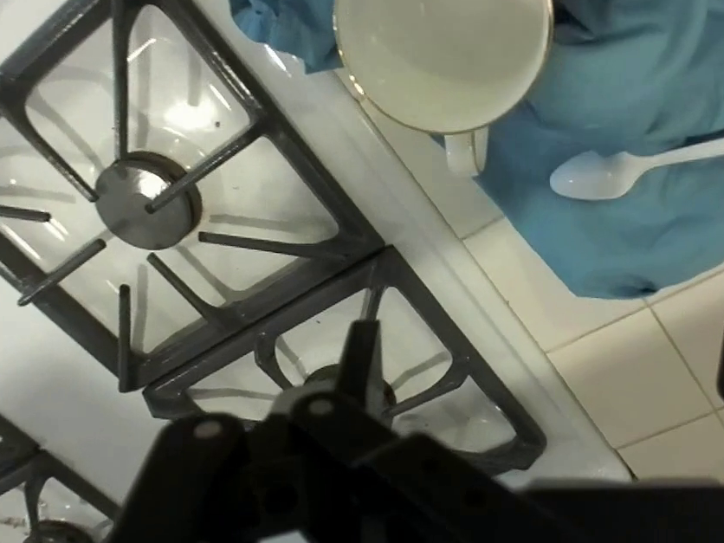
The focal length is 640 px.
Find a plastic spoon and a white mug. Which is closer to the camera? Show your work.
Plastic spoon: pixel (657, 159), depth ~ 36.2 cm
White mug: pixel (445, 34), depth ~ 26.7 cm
Comparison: 26.7 < 36.2
Closer: white mug
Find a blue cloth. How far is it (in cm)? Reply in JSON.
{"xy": [709, 77], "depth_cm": 34.7}
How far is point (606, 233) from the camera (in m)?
0.372
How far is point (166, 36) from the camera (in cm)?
39.0
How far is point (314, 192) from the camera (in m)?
0.424
